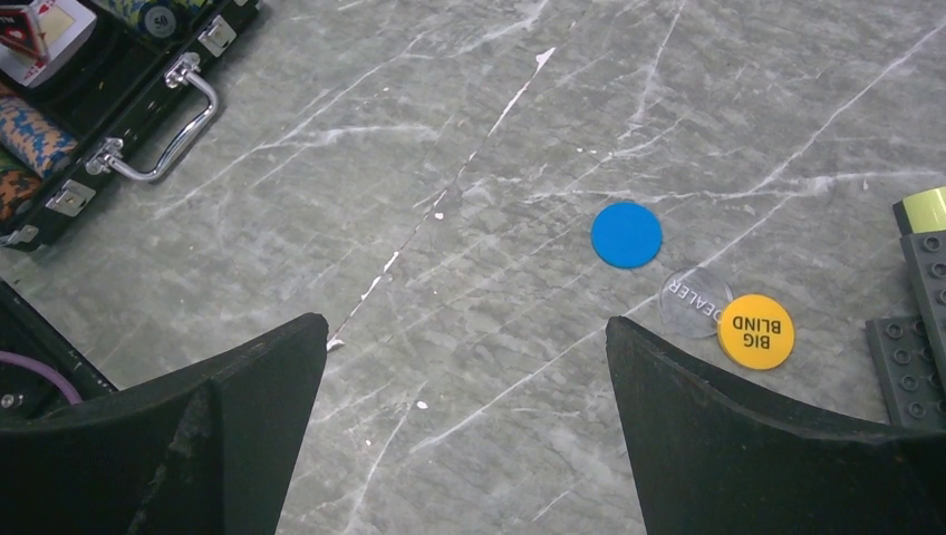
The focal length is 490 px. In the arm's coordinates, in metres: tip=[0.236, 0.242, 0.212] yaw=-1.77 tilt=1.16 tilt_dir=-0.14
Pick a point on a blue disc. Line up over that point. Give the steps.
Blue disc: pixel (626, 235)
Where the gripper would land: (512, 372)
Offset right in the image ≈ 0.086 m
Offset up in the image ≈ 0.097 m
Image right, in the arm's axes = (cos(yaw), sin(yaw)) = (cos(-1.77), sin(-1.77)) = (-0.198, -0.980)
Image up, in the arm's axes = (-sin(yaw), cos(yaw)) = (0.980, -0.198)
Move = offset right × image right + offset up × image up = 0.086 × (-0.198, -0.980) + 0.097 × (0.980, -0.198) = (0.078, -0.103) m
New position = tip + move = (0.236, 0.242) + (0.078, -0.103) = (0.314, 0.139) m
Distance to move = √(0.078² + (-0.103)²) = 0.129 m
Lined up before moving (within 0.02 m)? 0.129 ≥ 0.02, so no
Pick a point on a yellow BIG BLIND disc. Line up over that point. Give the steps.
Yellow BIG BLIND disc: pixel (756, 331)
Where the gripper would land: (512, 372)
Offset right in the image ≈ 0.166 m
Offset up in the image ≈ 0.025 m
Image right, in the arm's axes = (cos(yaw), sin(yaw)) = (cos(-1.77), sin(-1.77)) = (-0.198, -0.980)
Image up, in the arm's axes = (-sin(yaw), cos(yaw)) = (0.980, -0.198)
Move = offset right × image right + offset up × image up = 0.166 × (-0.198, -0.980) + 0.025 × (0.980, -0.198) = (-0.008, -0.168) m
New position = tip + move = (0.236, 0.242) + (-0.008, -0.168) = (0.228, 0.074) m
Distance to move = √((-0.008)² + (-0.168)²) = 0.168 m
Lined up before moving (within 0.02 m)? 0.168 ≥ 0.02, so no
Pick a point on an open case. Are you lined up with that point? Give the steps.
Open case: pixel (134, 84)
Where the gripper would land: (512, 372)
Offset right in the image ≈ -0.305 m
Offset up in the image ≈ 0.232 m
Image right, in the arm's axes = (cos(yaw), sin(yaw)) = (cos(-1.77), sin(-1.77)) = (-0.198, -0.980)
Image up, in the arm's axes = (-sin(yaw), cos(yaw)) = (0.980, -0.198)
Move = offset right × image right + offset up × image up = -0.305 × (-0.198, -0.980) + 0.232 × (0.980, -0.198) = (0.288, 0.253) m
New position = tip + move = (0.236, 0.242) + (0.288, 0.253) = (0.524, 0.495) m
Distance to move = √(0.288² + 0.253²) = 0.383 m
Lined up (within 0.02 m)? 0.383 ≥ 0.02, so no
